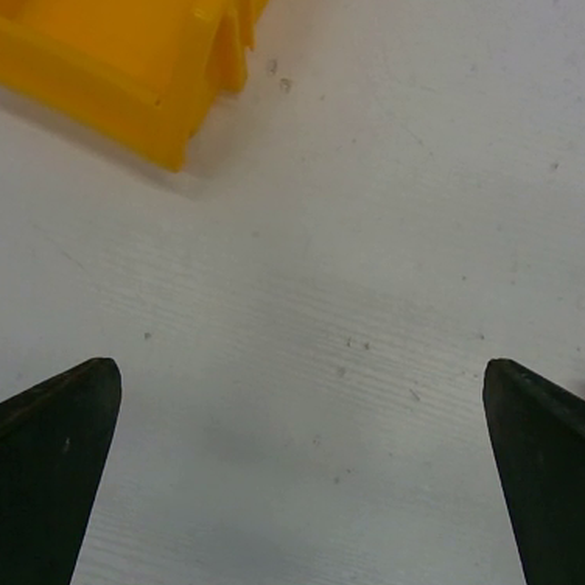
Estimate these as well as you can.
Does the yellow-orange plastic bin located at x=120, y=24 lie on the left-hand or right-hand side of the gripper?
left
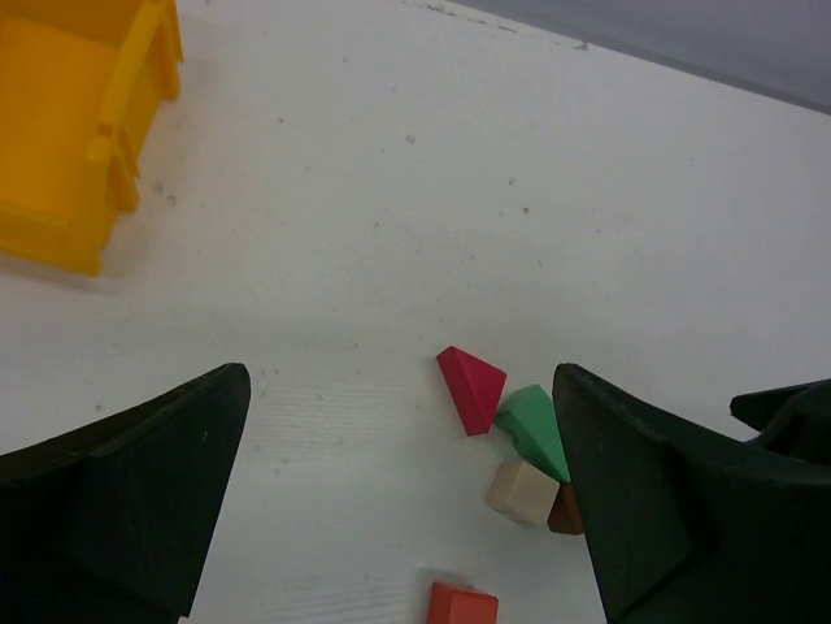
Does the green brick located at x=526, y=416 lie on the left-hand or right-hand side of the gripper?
right
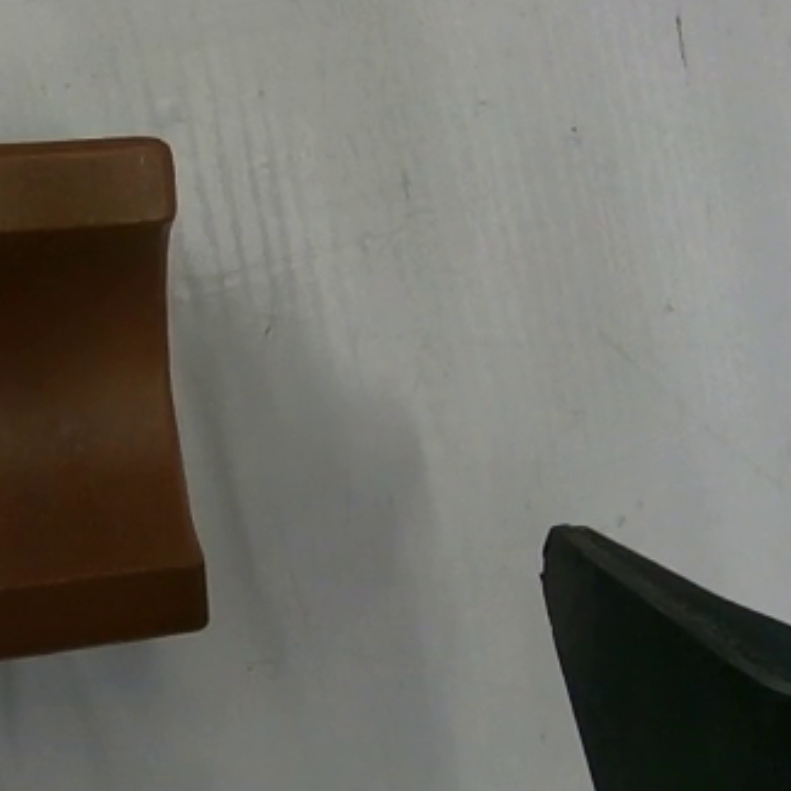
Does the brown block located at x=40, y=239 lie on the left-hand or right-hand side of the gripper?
left
